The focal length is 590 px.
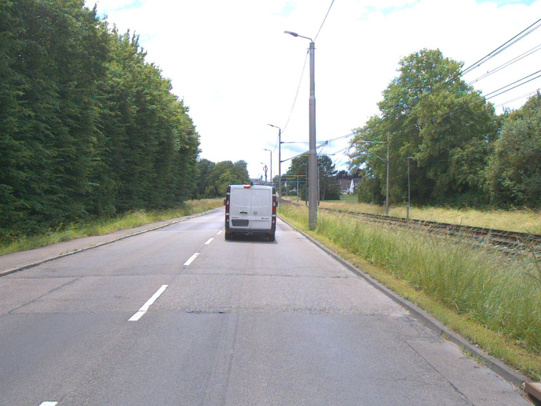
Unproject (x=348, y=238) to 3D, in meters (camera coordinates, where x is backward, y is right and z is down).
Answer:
(-17.83, 2.33, 1.01)

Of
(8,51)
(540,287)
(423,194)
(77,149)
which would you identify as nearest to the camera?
(540,287)

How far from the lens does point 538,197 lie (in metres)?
47.9

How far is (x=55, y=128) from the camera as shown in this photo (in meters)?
27.3

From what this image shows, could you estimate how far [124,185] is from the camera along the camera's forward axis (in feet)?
141

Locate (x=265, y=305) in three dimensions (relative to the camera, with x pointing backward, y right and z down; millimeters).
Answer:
(-8686, -77, 1429)

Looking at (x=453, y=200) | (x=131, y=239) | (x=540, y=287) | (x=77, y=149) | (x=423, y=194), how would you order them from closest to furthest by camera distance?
(x=540, y=287), (x=131, y=239), (x=77, y=149), (x=453, y=200), (x=423, y=194)

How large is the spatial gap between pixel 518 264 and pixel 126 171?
1493 inches

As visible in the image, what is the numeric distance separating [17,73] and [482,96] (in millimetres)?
48032

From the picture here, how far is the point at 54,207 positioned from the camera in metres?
27.1

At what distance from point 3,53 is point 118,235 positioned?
8.49 metres

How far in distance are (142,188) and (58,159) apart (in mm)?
22053

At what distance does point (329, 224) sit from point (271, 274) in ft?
41.3

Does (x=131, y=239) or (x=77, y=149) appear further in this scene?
(x=77, y=149)

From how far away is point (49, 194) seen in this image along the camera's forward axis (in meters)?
28.7

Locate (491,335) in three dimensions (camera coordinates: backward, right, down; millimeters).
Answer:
(-6427, 2374, 1356)

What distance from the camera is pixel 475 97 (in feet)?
201

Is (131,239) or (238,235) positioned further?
(131,239)

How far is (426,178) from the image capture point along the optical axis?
70464mm

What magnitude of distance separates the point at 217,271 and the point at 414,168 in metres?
58.7

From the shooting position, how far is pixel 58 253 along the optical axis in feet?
56.0

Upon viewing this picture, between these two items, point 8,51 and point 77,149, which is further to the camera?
point 77,149

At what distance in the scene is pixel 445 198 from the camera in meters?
63.9
